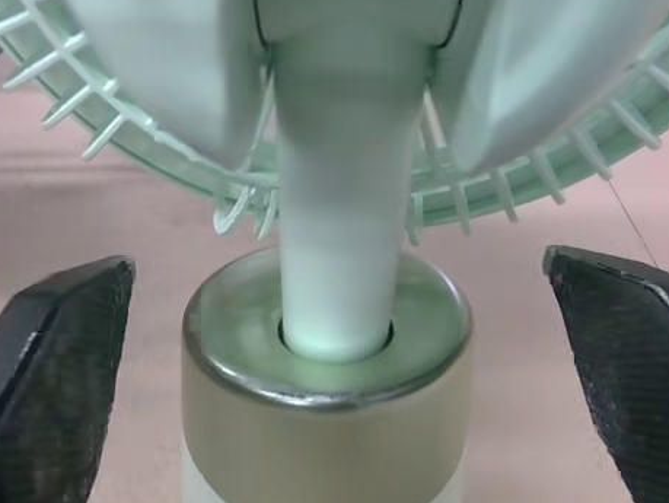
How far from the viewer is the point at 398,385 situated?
94mm

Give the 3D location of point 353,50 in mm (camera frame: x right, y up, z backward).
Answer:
(2, 22, -61)

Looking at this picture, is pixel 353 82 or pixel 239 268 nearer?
pixel 353 82

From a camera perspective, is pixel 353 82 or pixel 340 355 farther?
pixel 340 355

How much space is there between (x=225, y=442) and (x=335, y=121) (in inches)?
2.44

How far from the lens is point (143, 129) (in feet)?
0.350

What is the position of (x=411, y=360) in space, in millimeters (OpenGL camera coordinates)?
(13, -19, -100)

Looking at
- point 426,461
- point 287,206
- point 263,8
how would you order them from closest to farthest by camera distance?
point 263,8, point 287,206, point 426,461

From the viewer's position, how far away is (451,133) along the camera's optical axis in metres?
0.068

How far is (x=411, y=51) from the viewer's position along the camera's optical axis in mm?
62

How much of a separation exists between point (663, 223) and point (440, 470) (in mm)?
212

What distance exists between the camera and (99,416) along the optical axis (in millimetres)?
79

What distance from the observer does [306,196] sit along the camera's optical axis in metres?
0.076

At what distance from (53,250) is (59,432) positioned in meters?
0.200

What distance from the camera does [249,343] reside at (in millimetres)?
98

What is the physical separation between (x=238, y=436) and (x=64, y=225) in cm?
19.5

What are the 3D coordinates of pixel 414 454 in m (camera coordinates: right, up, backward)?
(0.014, -0.036, -0.104)

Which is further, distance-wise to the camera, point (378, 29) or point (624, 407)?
point (624, 407)

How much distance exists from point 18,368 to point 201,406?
0.043m

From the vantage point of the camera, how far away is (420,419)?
0.100 metres

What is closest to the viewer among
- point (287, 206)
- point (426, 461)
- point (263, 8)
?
point (263, 8)

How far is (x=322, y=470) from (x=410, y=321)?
0.030 m

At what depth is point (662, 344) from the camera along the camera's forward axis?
0.072 metres
